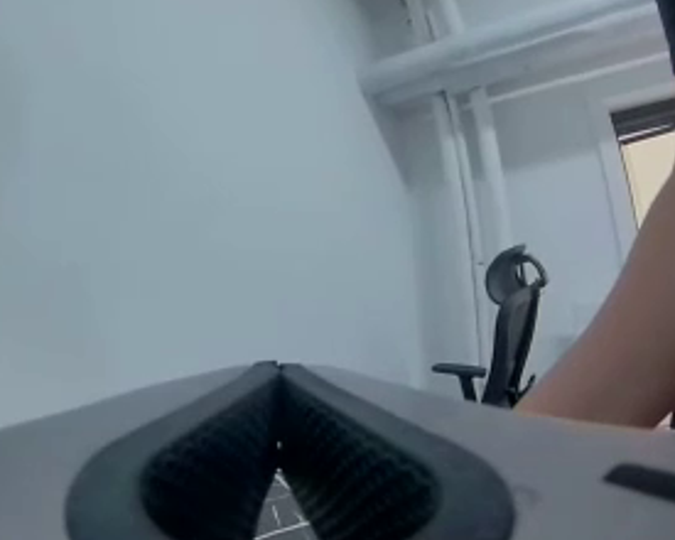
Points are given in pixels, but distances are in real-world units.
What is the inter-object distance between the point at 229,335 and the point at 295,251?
0.37 m

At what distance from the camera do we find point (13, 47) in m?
0.41

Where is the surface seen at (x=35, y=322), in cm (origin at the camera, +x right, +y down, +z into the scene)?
(-48.0, 11.0, 49.3)

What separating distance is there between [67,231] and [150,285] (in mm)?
205

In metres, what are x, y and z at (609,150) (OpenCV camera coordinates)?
(1.469, -0.553, 1.722)

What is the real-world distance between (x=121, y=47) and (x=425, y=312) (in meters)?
1.93

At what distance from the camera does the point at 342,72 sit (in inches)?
61.95

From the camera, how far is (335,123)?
1458 mm

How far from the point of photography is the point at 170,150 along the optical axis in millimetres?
739

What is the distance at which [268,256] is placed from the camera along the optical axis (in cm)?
103.7

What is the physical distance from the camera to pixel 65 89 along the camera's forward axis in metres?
0.51

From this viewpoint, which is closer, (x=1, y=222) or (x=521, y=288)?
(x=1, y=222)

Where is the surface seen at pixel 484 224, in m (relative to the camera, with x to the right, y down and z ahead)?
(0.779, -0.219, 1.926)

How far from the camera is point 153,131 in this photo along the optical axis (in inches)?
27.38

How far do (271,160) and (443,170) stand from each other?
1297 mm

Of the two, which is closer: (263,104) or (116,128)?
(116,128)

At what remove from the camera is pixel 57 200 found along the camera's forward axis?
0.52m

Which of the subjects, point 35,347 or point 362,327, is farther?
point 362,327

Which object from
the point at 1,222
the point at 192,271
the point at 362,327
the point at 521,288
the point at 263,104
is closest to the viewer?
the point at 1,222

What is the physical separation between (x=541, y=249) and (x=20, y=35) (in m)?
2.22

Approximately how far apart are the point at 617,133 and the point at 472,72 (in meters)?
0.91

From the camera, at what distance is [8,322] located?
454mm

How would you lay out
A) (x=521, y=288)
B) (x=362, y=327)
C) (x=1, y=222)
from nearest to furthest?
(x=1, y=222) < (x=521, y=288) < (x=362, y=327)
